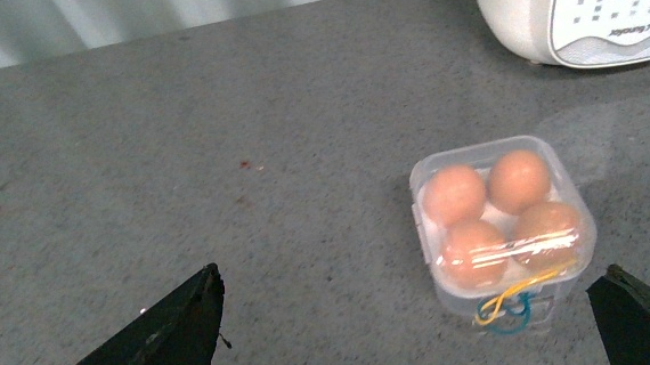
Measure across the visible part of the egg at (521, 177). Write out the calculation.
Physical size ≈ 4.3 cm
Opposite edges: (489, 197), (545, 164)
Apparent size = √((545 − 489)² + (197 − 164)²) = 65 px
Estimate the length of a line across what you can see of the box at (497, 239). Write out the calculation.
Physical size ≈ 9.9 cm
Opposite edges: (425, 256), (592, 218)
Apparent size = √((592 − 425)² + (256 − 218)²) = 171 px
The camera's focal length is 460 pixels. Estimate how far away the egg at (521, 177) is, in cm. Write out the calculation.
Depth = focal length × physical size / apparent size = 460 × 4.3 / 65 = 30.4 cm
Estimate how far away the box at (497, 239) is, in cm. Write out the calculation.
Depth = focal length × physical size / apparent size = 460 × 9.9 / 171 = 26.6 cm
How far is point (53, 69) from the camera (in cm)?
60.7
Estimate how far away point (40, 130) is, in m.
0.51
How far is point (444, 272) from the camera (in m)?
0.28
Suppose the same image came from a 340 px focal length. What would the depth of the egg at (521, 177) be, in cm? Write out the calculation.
Depth = focal length × physical size / apparent size = 340 × 4.3 / 65 = 22.5 cm
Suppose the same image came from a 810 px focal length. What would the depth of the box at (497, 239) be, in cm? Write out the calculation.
Depth = focal length × physical size / apparent size = 810 × 9.9 / 171 = 46.9 cm
